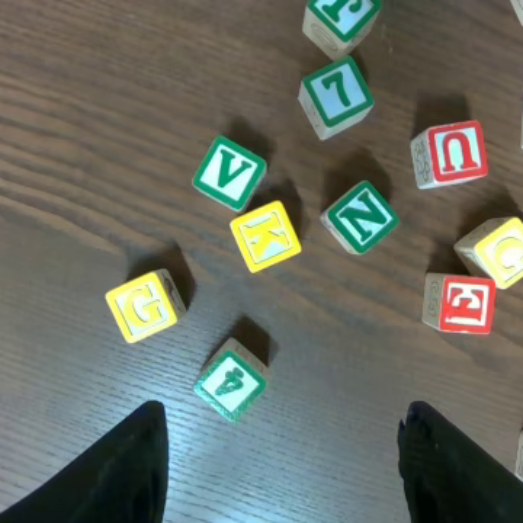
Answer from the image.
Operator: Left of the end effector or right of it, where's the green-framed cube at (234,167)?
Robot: left
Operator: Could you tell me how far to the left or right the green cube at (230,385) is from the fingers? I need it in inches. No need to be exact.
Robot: left 1
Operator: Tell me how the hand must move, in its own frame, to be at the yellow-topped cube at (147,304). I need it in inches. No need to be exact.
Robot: left 3, down 2, forward 6
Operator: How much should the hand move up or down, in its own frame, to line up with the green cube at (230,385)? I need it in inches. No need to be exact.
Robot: down 4
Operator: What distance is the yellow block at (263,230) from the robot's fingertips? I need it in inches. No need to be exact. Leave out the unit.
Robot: 6
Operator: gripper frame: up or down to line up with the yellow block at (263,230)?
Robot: down
